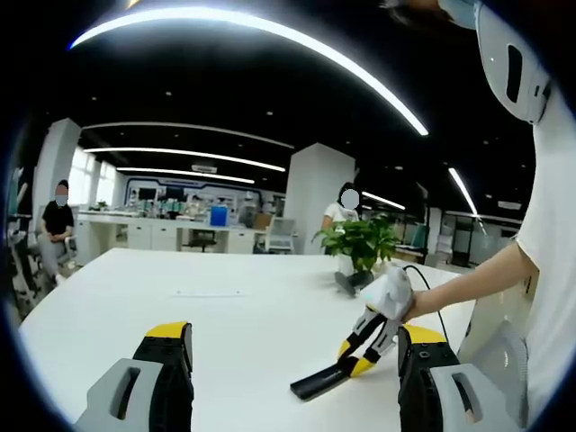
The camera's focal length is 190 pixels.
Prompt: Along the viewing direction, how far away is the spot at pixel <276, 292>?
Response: about 0.644 m

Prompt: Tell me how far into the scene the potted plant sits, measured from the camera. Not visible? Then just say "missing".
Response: about 0.745 m

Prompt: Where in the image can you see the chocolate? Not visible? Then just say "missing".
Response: missing

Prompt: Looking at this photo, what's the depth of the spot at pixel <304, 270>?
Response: about 0.970 m

